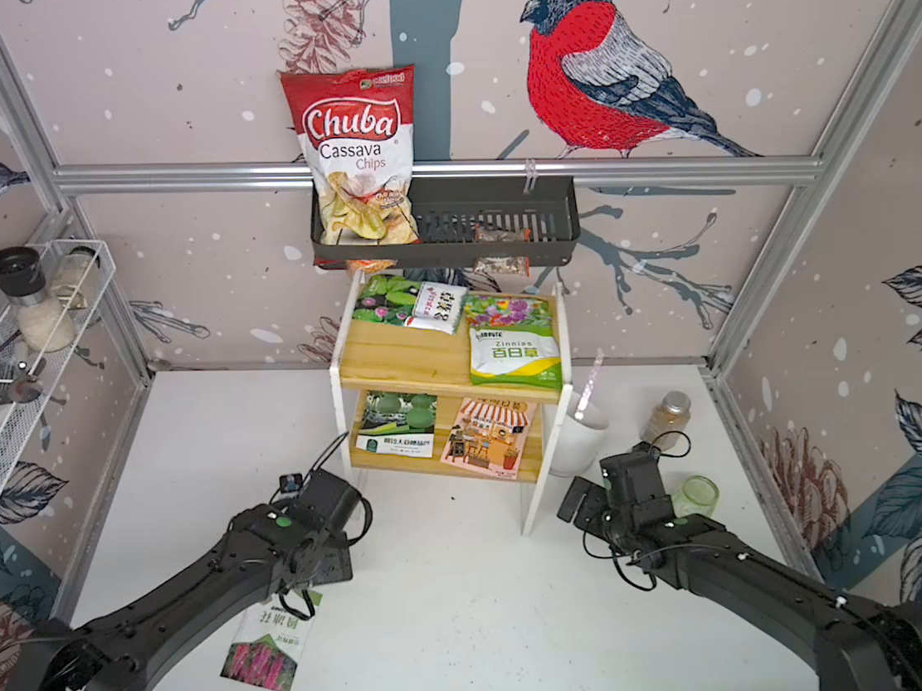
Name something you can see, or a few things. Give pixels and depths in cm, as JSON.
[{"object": "pink straw spoon", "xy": [583, 401], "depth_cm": 103.5}, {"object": "white cup", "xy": [595, 417], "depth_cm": 102.8}, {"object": "pink shop picture packet", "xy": [491, 436], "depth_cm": 91.0}, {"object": "wooden two-tier shelf", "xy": [441, 381], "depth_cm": 75.5}, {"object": "dark green lower seed bag", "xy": [402, 425], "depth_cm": 92.9}]
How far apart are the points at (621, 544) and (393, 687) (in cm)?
36.9
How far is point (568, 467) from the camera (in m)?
0.984
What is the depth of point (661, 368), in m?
1.237
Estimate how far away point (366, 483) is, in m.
1.057
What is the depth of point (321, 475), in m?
0.700
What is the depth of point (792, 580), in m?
0.531
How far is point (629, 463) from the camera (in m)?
0.707
